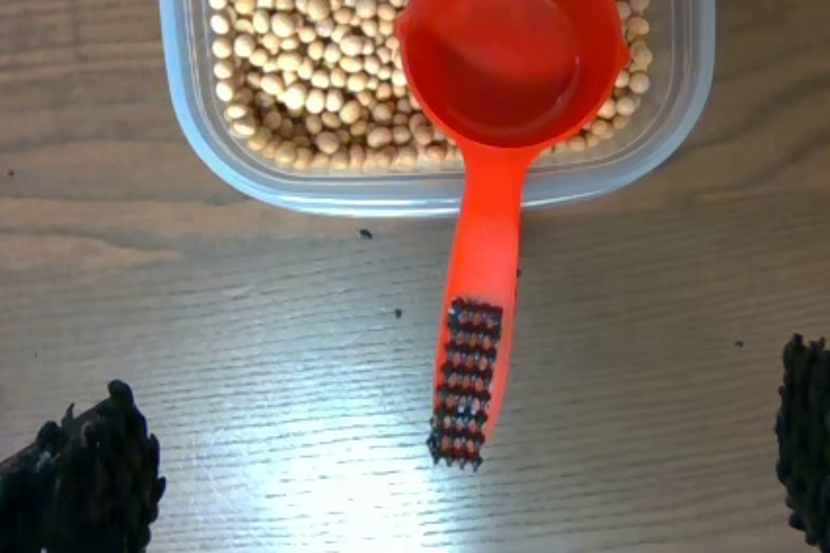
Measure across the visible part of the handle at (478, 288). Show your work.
True size ≈ 2.0 cm
Edges: (447, 285), (514, 293)
Apparent size = √((514 - 447)² + (293 - 285)²) = 67 px
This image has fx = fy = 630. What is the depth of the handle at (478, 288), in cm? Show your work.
Distance = focal length × true size / apparent size = 630 × 2.0 / 67 = 18.8 cm
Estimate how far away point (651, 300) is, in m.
0.27
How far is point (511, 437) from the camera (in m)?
0.27
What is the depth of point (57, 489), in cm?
7.7
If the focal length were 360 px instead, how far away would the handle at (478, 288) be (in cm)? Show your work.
Distance = focal length × true size / apparent size = 360 × 2.0 / 67 = 10.7 cm
